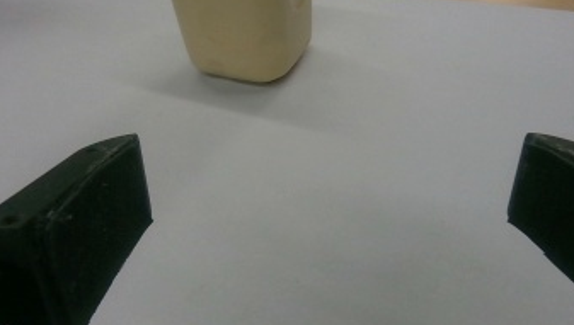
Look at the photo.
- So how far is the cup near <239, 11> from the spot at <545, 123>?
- 20.8 centimetres
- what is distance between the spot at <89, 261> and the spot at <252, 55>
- 21.0 centimetres
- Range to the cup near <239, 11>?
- 23.7 centimetres
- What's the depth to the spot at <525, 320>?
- 14.5 centimetres
